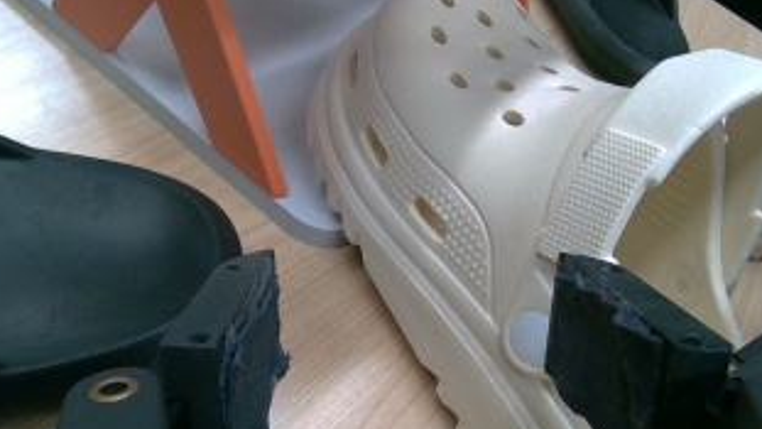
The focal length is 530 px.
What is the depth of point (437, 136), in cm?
18.3
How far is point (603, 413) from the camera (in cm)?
8.7
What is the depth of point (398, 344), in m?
0.207
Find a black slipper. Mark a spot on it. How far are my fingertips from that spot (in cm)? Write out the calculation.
Where the fingertips would meet: pixel (410, 293), depth ≈ 11.2 cm
Black slipper: pixel (621, 23), depth ≈ 36.7 cm
Ahead = object depth - fingertip depth = 36.7 - 11.2 = 25.5 cm
Right of the fingertips ≈ 17.0 cm
Down from the fingertips ≈ -18.3 cm
Total distance = √(ahead² + right² + down²) = √(25.5² + 17.0² + (-18.3)²) = 35.7 cm
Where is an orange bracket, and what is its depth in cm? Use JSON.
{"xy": [101, 13], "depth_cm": 21.7}
